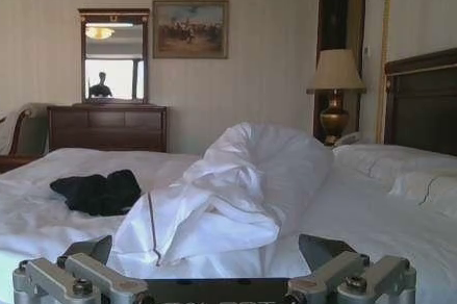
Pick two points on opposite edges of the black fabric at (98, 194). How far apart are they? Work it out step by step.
Real size ≈ 22.8 cm
Edge pixels: (67, 199), (140, 189)
Size in pixels = sqrt((140 - 67)^2 + (199 - 189)^2) = 74 px
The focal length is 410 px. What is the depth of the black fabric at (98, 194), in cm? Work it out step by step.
Distance = focal length * real size / size in pixels = 410 * 22.8 / 74 = 126.3 cm
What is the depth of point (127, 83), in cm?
438.0
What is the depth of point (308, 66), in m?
4.354
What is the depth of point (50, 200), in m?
1.235
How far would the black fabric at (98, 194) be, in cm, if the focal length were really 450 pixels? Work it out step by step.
Distance = focal length * real size / size in pixels = 450 * 22.8 / 74 = 138.6 cm
